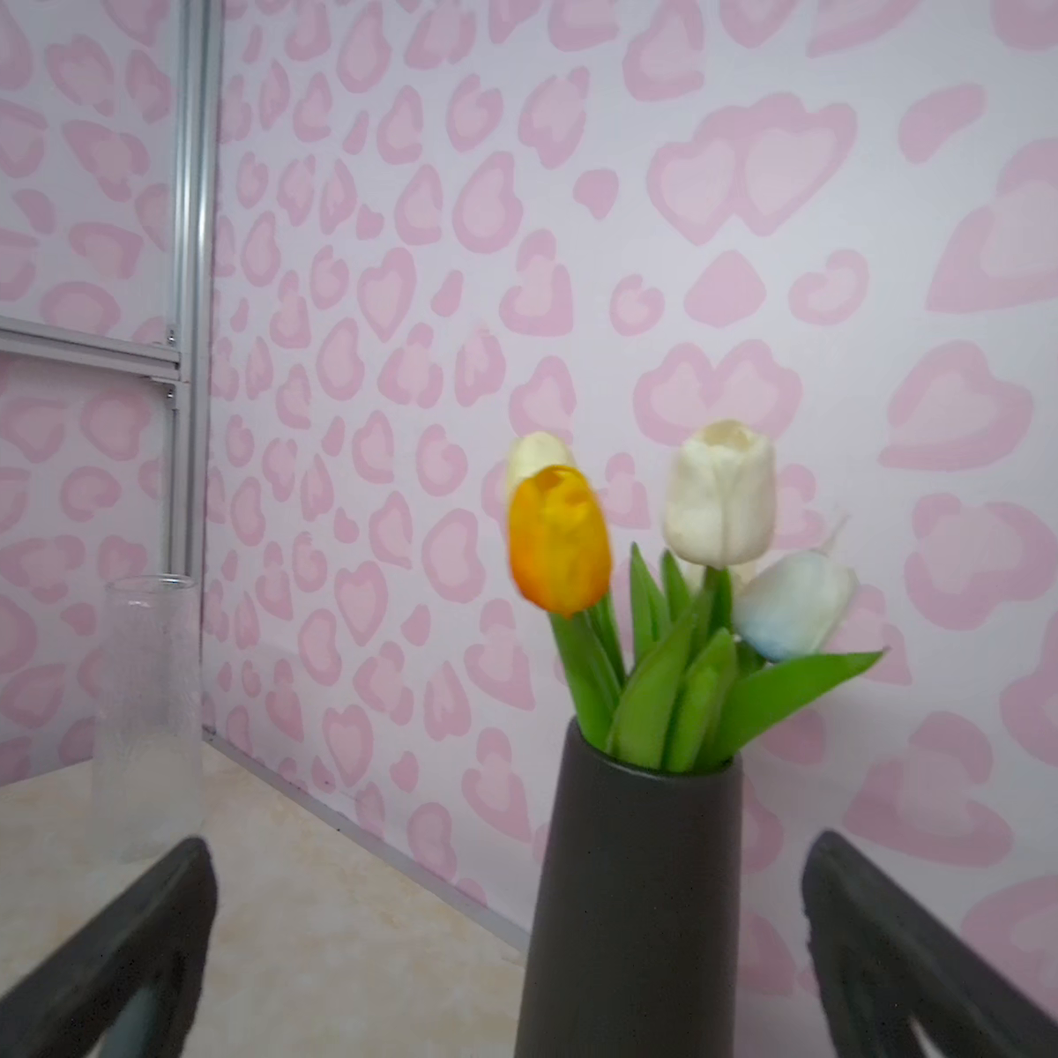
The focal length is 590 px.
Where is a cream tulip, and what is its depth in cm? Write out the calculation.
Pixel: (723, 504)
Edges: (667, 487), (776, 500)
Size in the image = √((776 - 667)² + (500 - 487)²) = 110 px
True size ≈ 3.2 cm
Depth = focal length × true size / size in the image = 590 × 3.2 / 110 = 17.2 cm
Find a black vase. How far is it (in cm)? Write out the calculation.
Pixel: (635, 920)
Edges: (538, 889), (738, 899)
Size in the image = √((738 - 538)² + (899 - 889)²) = 200 px
True size ≈ 7.9 cm
Depth = focal length × true size / size in the image = 590 × 7.9 / 200 = 23.3 cm
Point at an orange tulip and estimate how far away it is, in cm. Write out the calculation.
Pixel: (558, 531)
Edges: (547, 467), (569, 615)
Size in the image = √((569 - 547)² + (615 - 467)²) = 150 px
True size ≈ 4.3 cm
Depth = focal length × true size / size in the image = 590 × 4.3 / 150 = 16.9 cm
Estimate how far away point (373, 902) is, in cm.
44.5
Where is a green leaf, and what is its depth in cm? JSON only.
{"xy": [711, 674], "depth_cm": 20.1}
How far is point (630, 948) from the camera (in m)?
0.22
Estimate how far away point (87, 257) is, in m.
0.61
